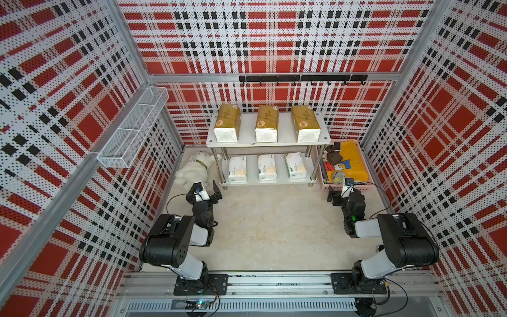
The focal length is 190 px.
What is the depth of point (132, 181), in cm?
83.1
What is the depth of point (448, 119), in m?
0.705
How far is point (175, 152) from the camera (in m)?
1.247
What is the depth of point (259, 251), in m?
0.840
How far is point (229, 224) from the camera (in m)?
0.915
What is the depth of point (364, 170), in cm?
101.3
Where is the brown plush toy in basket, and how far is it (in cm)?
(334, 157), 104.4 cm
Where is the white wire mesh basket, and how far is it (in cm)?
(131, 134), 75.7 cm
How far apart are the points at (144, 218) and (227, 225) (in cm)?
39.2
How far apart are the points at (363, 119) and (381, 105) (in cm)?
11.9
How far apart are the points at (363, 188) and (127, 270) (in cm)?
112.0
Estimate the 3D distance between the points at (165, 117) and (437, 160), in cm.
128.2
